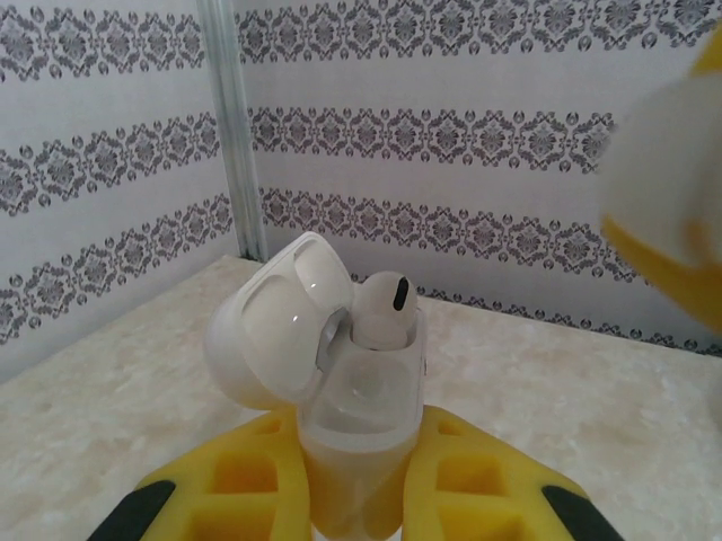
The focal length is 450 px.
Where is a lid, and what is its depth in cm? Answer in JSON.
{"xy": [264, 333], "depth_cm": 7.4}
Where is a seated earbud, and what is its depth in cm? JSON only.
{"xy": [385, 301], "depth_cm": 10.0}
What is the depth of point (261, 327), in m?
0.074
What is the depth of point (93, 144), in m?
0.551
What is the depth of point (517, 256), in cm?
60.9
